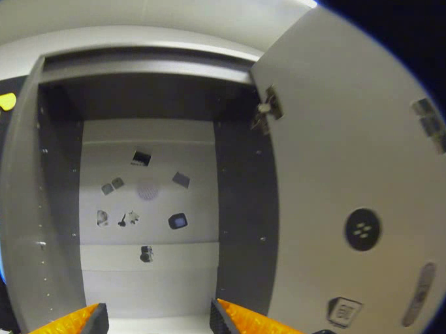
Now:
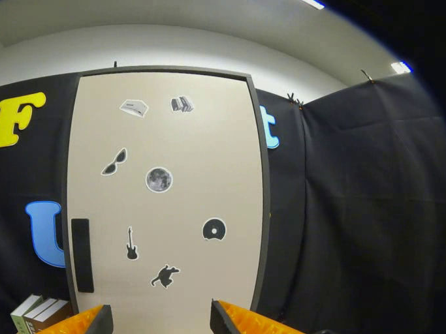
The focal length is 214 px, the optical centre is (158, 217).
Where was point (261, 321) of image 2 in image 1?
on the gripper
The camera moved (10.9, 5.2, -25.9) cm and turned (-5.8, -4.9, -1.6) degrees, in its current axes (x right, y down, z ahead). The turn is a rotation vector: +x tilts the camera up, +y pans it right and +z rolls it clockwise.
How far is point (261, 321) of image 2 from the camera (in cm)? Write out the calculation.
In image 1: it moves with the camera, so can't triangulate
Estimated depth ≈ 9.9 cm
